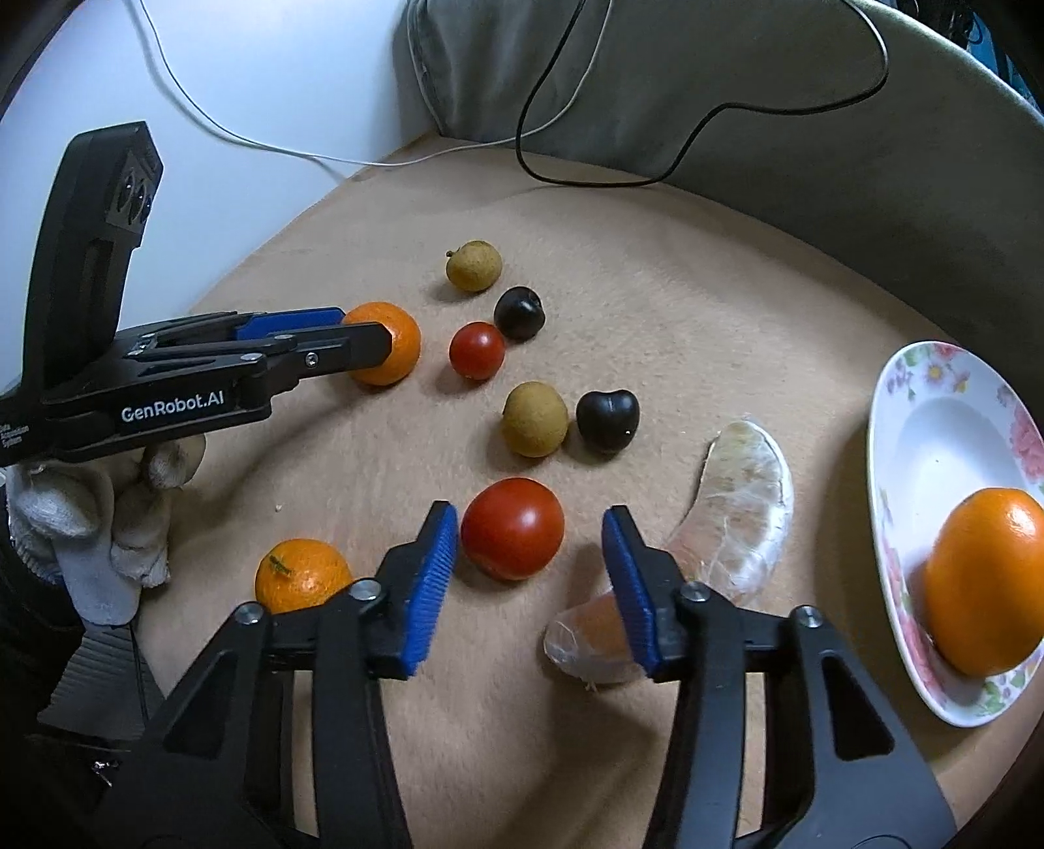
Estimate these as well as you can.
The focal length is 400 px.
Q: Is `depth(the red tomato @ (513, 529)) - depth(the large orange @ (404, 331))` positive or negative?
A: negative
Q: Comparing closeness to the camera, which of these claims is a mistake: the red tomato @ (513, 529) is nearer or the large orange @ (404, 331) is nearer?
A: the large orange is nearer
